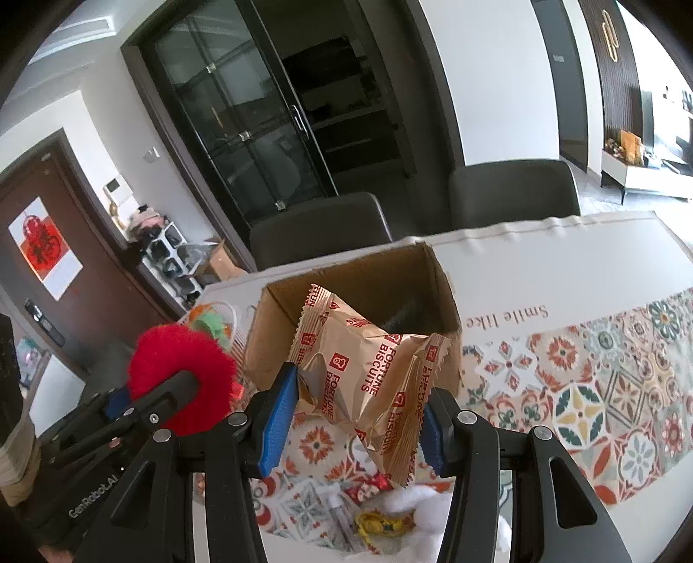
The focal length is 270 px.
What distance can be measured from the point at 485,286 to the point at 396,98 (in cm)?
127.9

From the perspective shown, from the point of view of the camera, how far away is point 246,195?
1.546 m

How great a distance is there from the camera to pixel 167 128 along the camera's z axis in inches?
42.52

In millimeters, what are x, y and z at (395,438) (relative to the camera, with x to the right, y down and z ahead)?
(17, 54, 92)

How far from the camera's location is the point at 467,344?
36.9cm

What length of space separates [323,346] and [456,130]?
1348 millimetres

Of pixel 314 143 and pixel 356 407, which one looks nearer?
pixel 356 407

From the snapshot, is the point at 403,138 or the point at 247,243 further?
the point at 247,243

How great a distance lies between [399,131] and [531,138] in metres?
0.751

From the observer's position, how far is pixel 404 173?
151.5cm

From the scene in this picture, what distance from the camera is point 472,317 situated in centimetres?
39.9

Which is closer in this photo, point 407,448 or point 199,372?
point 407,448

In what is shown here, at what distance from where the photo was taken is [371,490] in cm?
25.6

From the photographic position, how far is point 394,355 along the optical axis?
10.1 cm

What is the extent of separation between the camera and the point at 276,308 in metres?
0.383

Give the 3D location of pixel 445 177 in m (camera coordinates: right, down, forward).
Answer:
(0.581, -0.741, 1.445)

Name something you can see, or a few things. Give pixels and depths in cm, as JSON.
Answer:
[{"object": "biscuit pack", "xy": [368, 373], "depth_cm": 9.8}]

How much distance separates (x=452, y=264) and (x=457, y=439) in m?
0.470
